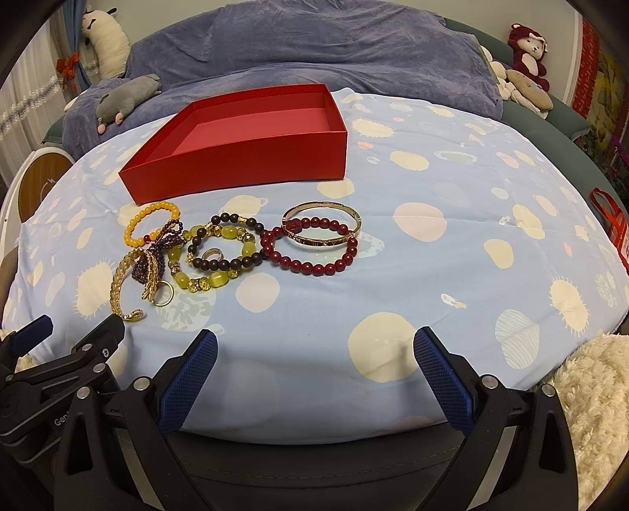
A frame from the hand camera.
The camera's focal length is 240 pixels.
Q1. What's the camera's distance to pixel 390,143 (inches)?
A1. 10.9 in.

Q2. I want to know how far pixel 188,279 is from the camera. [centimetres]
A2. 16.0 cm.

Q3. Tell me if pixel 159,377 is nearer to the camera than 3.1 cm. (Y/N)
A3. N.

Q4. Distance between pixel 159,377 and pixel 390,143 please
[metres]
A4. 0.324 m.

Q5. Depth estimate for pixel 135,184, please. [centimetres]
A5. 19.9 cm.

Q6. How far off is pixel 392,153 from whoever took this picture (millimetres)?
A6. 260 mm.

